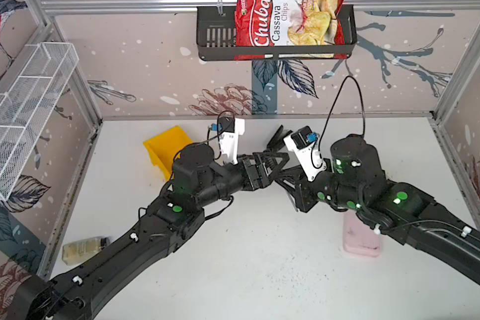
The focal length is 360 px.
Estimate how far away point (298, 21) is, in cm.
89.0
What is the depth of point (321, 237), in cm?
94.9
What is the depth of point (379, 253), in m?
0.92
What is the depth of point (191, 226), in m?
0.59
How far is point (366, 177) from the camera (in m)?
0.55
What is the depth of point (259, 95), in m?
1.23
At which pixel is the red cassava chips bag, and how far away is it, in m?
(272, 22), 0.897 m
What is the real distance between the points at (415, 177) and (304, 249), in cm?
41.7
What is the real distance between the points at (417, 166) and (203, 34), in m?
0.74
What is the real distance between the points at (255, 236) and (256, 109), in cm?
47.4
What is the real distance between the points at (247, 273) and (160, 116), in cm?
64.4
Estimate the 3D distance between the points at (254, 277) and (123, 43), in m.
0.75
